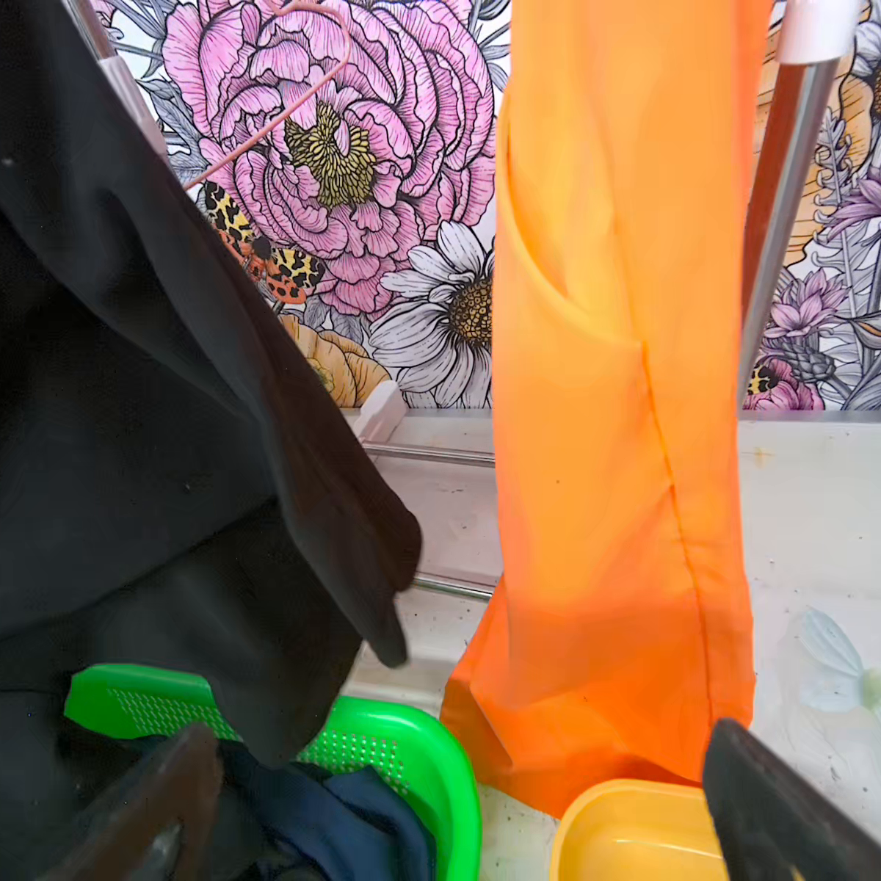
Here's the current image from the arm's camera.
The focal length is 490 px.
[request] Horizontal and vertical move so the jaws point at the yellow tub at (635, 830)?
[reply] 11.3 centimetres right and 25.5 centimetres down to line up with the yellow tub.
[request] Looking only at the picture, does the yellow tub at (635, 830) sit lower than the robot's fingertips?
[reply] Yes.
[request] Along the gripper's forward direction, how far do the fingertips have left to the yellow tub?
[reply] Around 12.5 centimetres to go.
